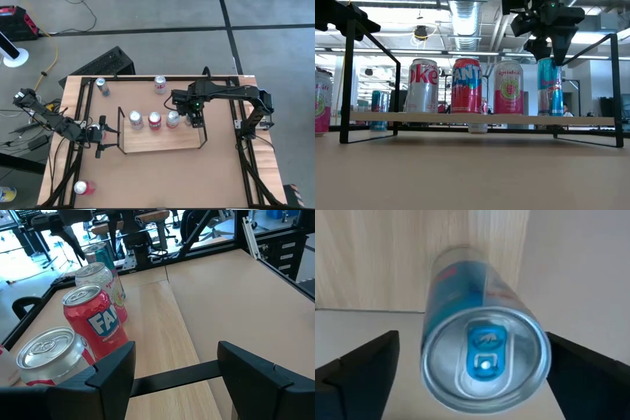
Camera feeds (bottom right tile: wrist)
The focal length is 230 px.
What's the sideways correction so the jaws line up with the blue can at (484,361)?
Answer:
0.3 cm to the right.
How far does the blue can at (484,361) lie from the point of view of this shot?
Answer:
8.7 cm.
